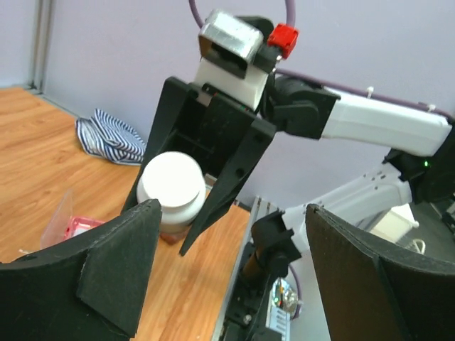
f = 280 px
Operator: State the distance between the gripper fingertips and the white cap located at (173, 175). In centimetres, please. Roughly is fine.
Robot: approximately 5 cm
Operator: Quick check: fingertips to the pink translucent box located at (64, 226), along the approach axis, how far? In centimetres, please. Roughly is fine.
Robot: approximately 14 cm
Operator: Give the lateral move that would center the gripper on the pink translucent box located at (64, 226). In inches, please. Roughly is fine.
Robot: left by 11 in
